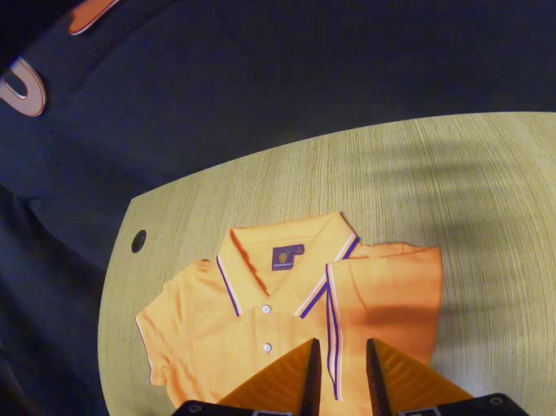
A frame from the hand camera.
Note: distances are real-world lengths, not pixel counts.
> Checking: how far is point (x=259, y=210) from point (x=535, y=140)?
roughly 37.1 cm
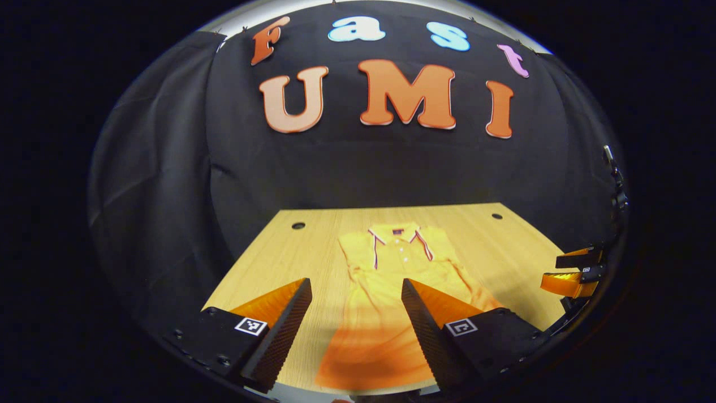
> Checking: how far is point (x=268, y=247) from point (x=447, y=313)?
roughly 55.3 cm
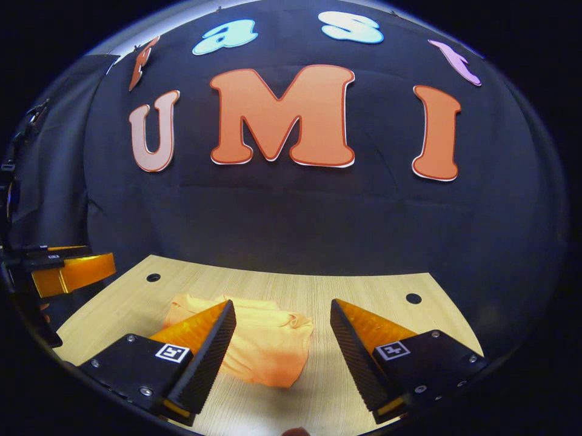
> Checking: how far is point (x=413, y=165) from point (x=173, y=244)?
roughly 78.2 cm
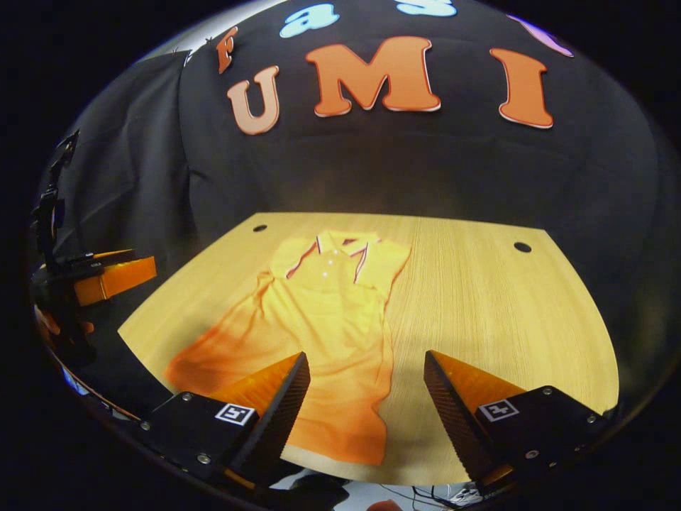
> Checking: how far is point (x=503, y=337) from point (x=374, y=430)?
roughly 23.7 cm
